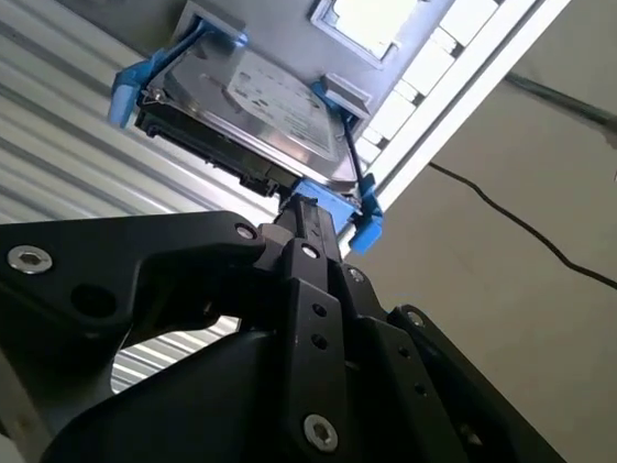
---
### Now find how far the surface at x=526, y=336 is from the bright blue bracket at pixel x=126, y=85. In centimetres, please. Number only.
176.4

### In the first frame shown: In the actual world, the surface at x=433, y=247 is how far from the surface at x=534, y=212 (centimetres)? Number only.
30.7

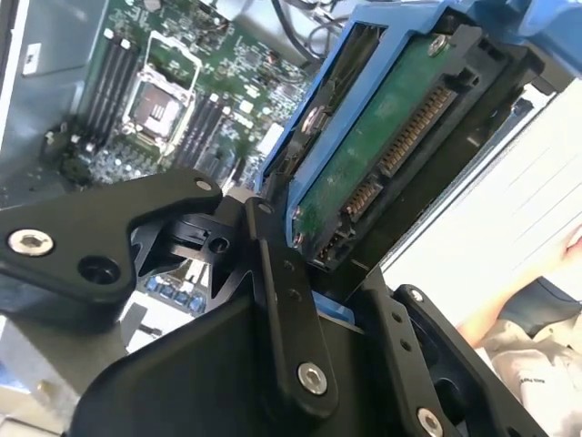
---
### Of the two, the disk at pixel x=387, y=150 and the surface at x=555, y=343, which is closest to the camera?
disk at pixel x=387, y=150

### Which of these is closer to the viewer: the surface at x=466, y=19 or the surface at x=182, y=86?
surface at x=466, y=19

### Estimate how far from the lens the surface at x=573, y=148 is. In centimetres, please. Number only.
47.4

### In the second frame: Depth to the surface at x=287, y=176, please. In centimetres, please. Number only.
14.4

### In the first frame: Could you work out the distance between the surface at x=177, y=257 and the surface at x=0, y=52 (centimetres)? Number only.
30.3

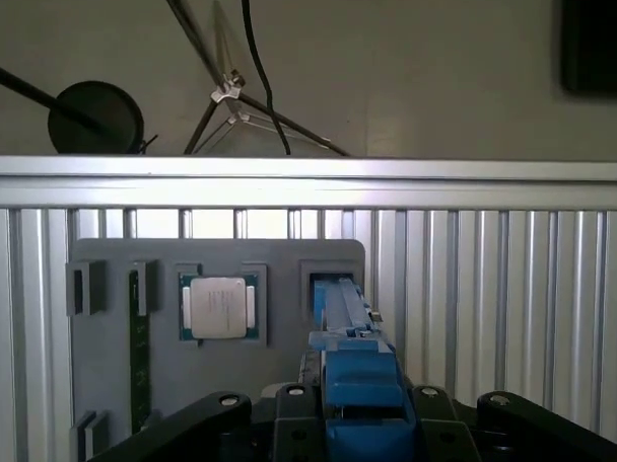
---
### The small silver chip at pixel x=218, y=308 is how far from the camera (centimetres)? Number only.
27.2

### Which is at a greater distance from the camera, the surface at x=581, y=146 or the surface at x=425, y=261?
surface at x=581, y=146

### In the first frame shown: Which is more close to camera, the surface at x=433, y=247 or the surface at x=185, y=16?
surface at x=185, y=16

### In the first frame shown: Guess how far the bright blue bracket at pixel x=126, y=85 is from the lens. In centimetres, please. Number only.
14.8

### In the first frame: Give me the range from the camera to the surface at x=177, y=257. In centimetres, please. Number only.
9.2

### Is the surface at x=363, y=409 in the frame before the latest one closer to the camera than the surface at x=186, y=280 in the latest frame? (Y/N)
Y

